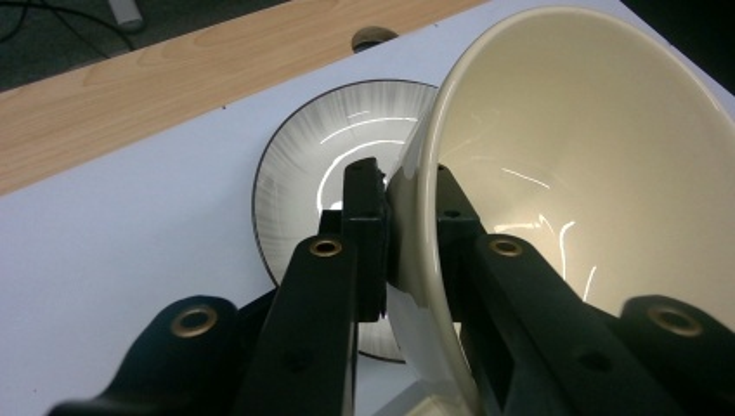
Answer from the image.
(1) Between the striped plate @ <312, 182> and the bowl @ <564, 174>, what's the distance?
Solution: 14.6 cm
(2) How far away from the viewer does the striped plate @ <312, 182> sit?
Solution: 24.4 cm
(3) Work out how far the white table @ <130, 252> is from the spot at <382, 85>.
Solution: 19.1 cm
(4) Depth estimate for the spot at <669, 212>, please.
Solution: 13.8 cm
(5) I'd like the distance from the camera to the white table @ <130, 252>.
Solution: 22.1 cm
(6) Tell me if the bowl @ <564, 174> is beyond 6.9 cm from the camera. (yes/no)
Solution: yes
